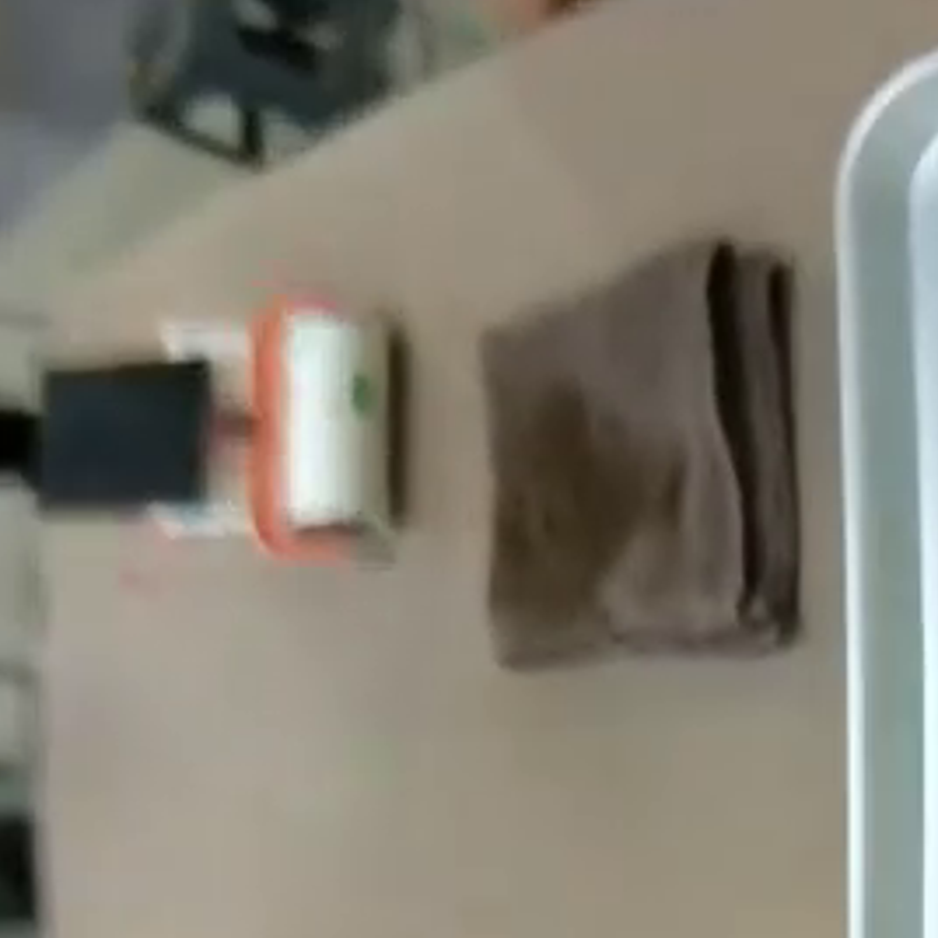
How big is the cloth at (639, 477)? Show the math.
Real span ≈ 15.1 cm
Edges: (629, 275), (648, 649)
Span in pixels = √((648 - 629)² + (649 - 275)²) = 374 px
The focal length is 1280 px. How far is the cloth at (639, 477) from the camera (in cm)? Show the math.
Depth = focal length × real span / span in pixels = 1280 × 15.1 / 374 = 51.7 cm
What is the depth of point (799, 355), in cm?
46.9
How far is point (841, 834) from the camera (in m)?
0.452
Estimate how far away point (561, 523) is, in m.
0.533
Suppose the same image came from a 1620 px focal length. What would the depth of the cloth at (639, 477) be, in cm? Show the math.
Depth = focal length × real span / span in pixels = 1620 × 15.1 / 374 = 65.4 cm
